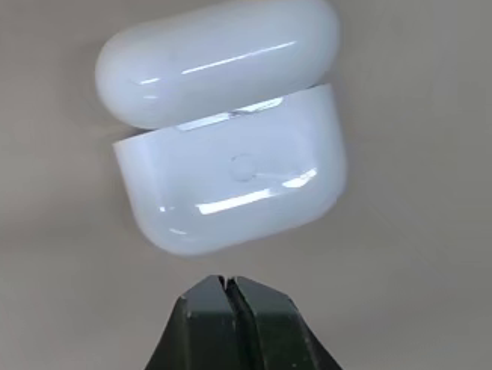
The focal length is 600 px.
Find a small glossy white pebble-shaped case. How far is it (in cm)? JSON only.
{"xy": [239, 165], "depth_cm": 12.4}
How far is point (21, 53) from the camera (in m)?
0.136
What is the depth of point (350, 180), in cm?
14.4
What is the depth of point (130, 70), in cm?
11.4
